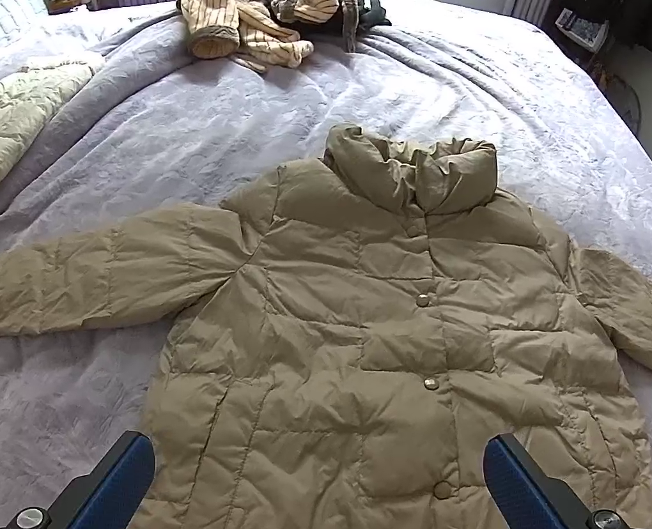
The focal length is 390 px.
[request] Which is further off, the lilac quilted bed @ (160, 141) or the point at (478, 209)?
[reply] lilac quilted bed @ (160, 141)
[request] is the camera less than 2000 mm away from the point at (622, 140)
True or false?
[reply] true
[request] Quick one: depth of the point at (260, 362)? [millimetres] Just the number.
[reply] 373
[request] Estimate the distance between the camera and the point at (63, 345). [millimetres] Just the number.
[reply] 388
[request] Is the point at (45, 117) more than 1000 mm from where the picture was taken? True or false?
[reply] false
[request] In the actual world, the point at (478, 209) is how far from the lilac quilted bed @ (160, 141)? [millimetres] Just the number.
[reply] 514
